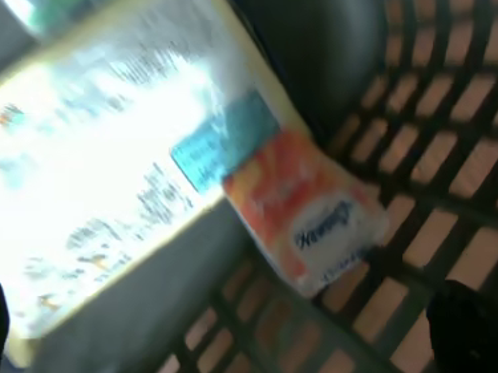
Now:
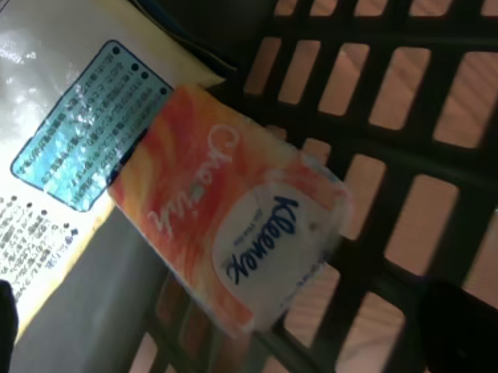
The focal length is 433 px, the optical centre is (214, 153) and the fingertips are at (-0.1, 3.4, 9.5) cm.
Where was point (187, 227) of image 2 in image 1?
[274, 212]
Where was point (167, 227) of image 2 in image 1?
[261, 211]
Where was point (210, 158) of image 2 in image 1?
[299, 174]
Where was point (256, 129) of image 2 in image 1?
[333, 163]
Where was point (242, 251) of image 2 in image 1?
[309, 230]
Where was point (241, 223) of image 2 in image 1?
[312, 213]
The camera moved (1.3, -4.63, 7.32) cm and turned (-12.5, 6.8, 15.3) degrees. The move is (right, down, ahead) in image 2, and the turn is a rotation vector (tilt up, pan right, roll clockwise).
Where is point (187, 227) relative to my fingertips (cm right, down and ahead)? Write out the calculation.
In image 1: (274, 212)
Lens distortion: small
Without the rotation = (274, 212) rotated by (12.5, -6.8, -15.3) degrees = (223, 107)
Parallax in y = 107 - 227 = -120 px
Pixels from centre = 107 - 153 = -46 px
Depth = (focal length · move down - pixels from centre · move ahead) / parallax = (433 · (-4.63) - (-46) · 7.32) / (-120) = (-2004.79 - (-336.72)) / (-120) = -1668.07 / (-120) = 13.9 cm
Right of the camera = (x - centre x) · depth / focal length = (187 - 214) · 13.9 / 433 = -0.9 cm
Down from the camera = (y - centre y) · depth / focal length = (227 - 153) · 13.9 / 433 = 2.4 cm
From the fingertips = (right, down, depth) - fingertips = (-0.9, 2.4, 13.9) - (-0.1, 3.4, 9.5) = (-0.8, -1.0, 4.4) cm
Between the fingers? no
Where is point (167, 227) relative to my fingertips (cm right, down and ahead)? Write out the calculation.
In image 1: (261, 211)
Lens distortion: small
Without the rotation = (261, 211) rotated by (12.5, -6.8, -15.3) degrees = (211, 110)
Parallax in y = 110 - 227 = -117 px
Pixels from centre = 110 - 153 = -43 px
Depth = (focal length · move down - pixels from centre · move ahead) / parallax = (433 · (-4.63) - (-43) · 7.32) / (-117) = (-2004.79 - (-314.76)) / (-117) = -1690.03 / (-117) = 14.4 cm
Right of the camera = (x - centre x) · depth / focal length = (167 - 214) · 14.4 / 433 = -1.6 cm
Down from the camera = (y - centre y) · depth / focal length = (227 - 153) · 14.4 / 433 = 2.5 cm
From the fingertips = (right, down, depth) - fingertips = (-1.6, 2.5, 14.4) - (-0.1, 3.4, 9.5) = (-1.5, -0.9, 4.9) cm
Between the fingers? no
